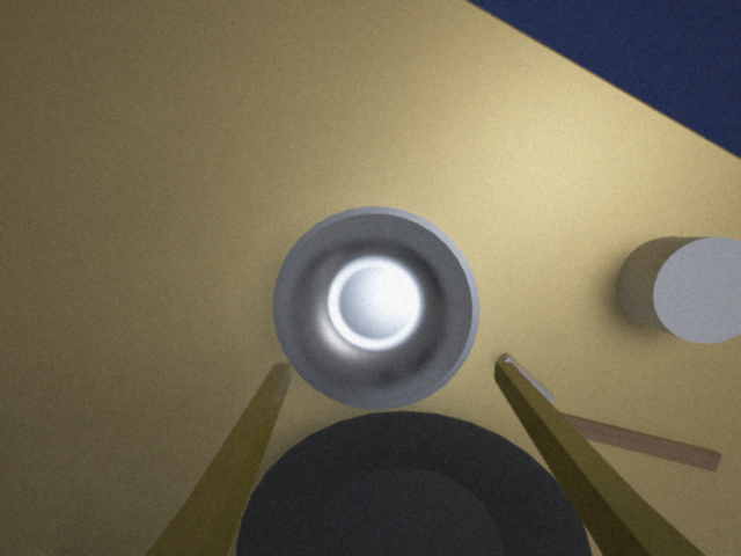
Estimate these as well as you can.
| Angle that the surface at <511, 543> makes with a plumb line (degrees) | 66° |
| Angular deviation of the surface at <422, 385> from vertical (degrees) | 29° |
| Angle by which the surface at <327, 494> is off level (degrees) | 24° |
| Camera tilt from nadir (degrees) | 8° |
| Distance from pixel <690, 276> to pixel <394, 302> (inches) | 5 inches |
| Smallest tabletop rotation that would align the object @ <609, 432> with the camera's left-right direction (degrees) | 13° |
